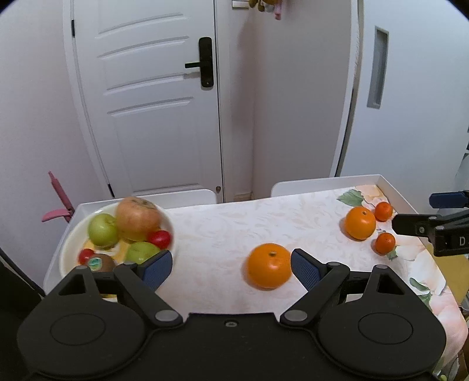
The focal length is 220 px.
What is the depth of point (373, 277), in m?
0.08
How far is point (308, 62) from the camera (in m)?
0.47
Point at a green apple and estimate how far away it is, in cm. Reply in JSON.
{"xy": [103, 233], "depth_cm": 29.3}
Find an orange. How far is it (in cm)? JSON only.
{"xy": [267, 265], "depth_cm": 25.2}
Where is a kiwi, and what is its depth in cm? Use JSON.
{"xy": [98, 262], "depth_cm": 24.8}
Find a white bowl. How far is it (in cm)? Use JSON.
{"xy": [72, 246], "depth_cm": 28.9}
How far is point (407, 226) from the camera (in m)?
0.15
